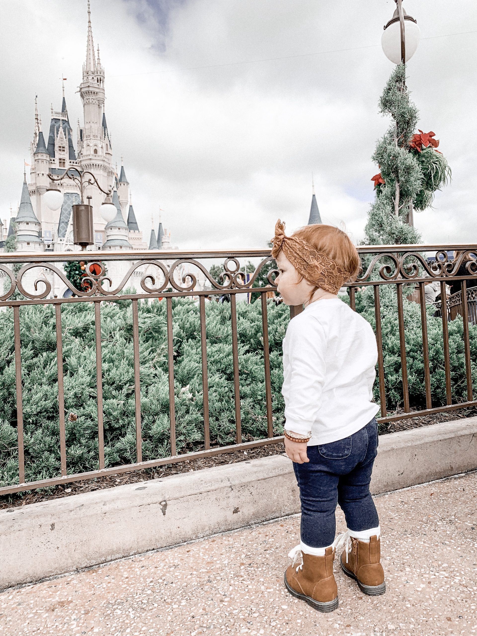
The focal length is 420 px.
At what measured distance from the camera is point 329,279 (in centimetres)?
153

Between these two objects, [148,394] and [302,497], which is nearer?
[302,497]

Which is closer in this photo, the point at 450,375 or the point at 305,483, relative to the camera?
the point at 305,483

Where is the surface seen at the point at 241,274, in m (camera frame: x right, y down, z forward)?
(0.01, -0.23, 2.23)

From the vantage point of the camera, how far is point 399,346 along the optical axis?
329 cm

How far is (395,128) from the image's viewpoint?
395 cm

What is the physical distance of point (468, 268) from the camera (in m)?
2.63

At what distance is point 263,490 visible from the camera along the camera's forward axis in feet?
6.72

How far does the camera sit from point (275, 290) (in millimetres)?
2201

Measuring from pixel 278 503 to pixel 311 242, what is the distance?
1312mm

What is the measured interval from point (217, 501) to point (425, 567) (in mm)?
893

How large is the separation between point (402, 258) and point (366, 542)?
1.60 meters

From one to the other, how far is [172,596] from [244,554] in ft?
1.19

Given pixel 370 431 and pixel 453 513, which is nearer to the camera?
pixel 370 431

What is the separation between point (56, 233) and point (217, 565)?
80.3 m

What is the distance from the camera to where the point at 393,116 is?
394cm

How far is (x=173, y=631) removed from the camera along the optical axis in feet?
4.54

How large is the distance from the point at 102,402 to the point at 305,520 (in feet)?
4.01

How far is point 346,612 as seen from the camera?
1.44m

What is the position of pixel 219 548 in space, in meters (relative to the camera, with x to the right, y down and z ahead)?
(-0.08, 1.01, 1.86)

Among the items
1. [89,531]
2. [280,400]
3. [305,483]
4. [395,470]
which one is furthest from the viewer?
[280,400]

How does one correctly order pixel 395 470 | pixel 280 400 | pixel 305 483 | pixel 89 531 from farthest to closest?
pixel 280 400 > pixel 395 470 > pixel 89 531 > pixel 305 483

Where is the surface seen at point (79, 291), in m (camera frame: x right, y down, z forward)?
(-0.75, -0.12, 2.00)
